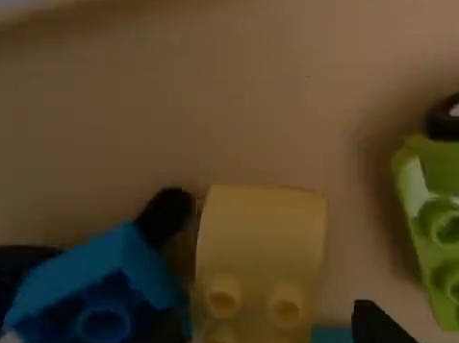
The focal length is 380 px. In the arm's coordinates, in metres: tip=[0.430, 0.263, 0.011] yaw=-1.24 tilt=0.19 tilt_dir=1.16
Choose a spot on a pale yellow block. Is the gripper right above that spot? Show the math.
Pale yellow block: at (259, 242)
Going straight down, the gripper lands at: (269, 323)
Gap right in the image ≈ -0.003 m
Gap up in the image ≈ 0.021 m
Image right, in the arm's axes = (cos(yaw), sin(yaw)) = (cos(-1.24), sin(-1.24)) = (0.325, -0.946)
Image up, in the arm's axes = (-sin(yaw), cos(yaw)) = (0.946, 0.325)
Move = gap right * image right + gap up * image up = -0.003 * (0.325, -0.946) + 0.021 * (0.946, 0.325) = (0.019, 0.010) m
Goal = tip + move = (0.430, 0.263) + (0.019, 0.010) = (0.449, 0.273) m
Length of the move = sqrt(0.019^2 + 0.010^2) = 0.021 m
Lined up (within 0.02 m)? 0.021 >= 0.02, so no
